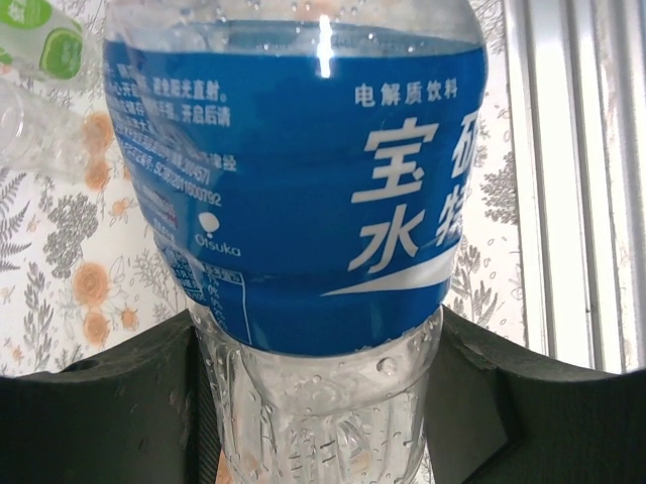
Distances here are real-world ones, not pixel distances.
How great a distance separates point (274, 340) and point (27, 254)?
431 millimetres

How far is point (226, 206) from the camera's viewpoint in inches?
2.40

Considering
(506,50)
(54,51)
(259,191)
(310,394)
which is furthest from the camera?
(54,51)

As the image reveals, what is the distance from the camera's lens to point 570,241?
0.284 metres

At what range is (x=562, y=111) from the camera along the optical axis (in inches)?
11.37

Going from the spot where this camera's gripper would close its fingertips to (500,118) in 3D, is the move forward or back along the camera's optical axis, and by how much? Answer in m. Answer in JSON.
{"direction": "forward", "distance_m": 0.149}

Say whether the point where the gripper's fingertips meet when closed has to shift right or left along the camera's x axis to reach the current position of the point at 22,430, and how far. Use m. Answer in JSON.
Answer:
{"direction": "left", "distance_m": 0.025}

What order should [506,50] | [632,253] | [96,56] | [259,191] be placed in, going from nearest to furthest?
[259,191] < [632,253] < [506,50] < [96,56]

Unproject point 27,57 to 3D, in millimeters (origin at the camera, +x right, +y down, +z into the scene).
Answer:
(-243, -154, 326)

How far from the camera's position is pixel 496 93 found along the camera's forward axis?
0.300 metres

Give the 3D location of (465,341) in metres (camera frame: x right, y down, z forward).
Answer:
(0.035, 0.023, 0.093)

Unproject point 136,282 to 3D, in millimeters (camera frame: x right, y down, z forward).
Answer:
(-169, 37, 365)

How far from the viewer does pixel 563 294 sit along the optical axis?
0.929 ft

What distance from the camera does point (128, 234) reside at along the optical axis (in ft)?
1.212

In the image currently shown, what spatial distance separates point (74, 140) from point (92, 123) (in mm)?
25

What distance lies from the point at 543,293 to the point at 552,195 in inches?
2.87

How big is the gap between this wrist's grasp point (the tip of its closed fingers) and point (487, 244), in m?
0.194

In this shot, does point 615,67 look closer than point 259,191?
No

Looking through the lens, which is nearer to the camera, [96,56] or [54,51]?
[54,51]

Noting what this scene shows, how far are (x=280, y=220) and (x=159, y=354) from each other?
4.0 cm

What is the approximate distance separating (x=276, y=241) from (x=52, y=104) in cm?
40.7

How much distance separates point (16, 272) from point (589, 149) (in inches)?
20.72

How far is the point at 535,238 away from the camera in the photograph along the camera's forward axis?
0.289m

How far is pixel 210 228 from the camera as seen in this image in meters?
0.064

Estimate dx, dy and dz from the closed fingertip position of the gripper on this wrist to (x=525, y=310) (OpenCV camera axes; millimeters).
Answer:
(150, 31, 139)

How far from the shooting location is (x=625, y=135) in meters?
0.279
